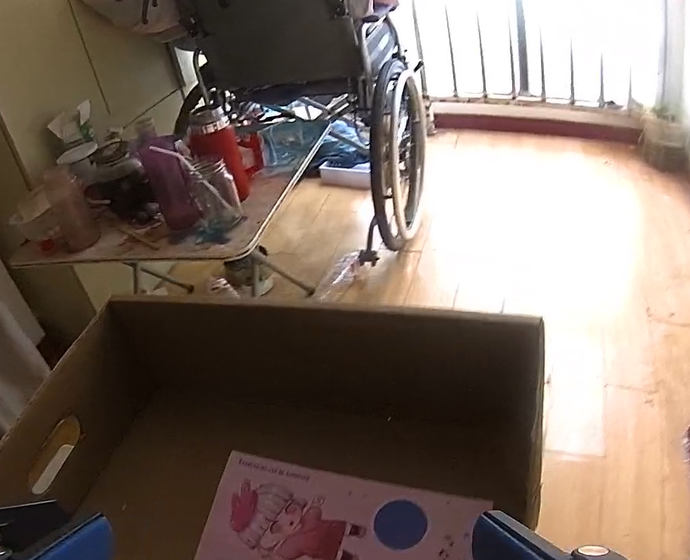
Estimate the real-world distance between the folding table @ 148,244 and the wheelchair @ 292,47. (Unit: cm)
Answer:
64.1 centimeters.
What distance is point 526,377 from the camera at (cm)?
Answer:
39.1 centimeters.
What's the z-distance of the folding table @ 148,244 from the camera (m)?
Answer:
0.964 meters.
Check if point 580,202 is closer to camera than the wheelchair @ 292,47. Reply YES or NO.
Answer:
NO.
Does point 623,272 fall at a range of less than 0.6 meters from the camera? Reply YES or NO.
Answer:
NO.
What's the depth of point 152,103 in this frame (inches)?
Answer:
58.6 inches.
